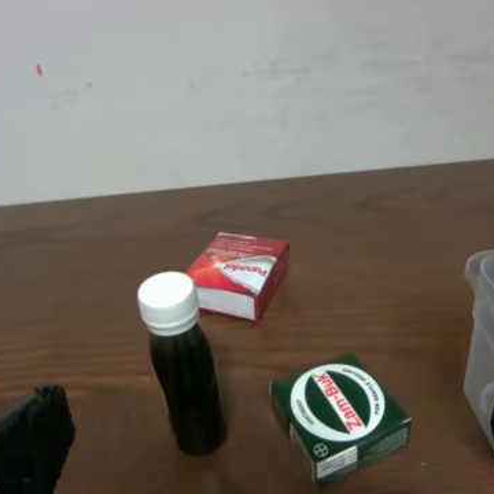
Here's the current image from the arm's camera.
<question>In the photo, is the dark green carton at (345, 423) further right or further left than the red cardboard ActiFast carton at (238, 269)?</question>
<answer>Right</answer>
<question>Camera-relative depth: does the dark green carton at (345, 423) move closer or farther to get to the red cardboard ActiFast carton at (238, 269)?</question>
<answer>Farther</answer>
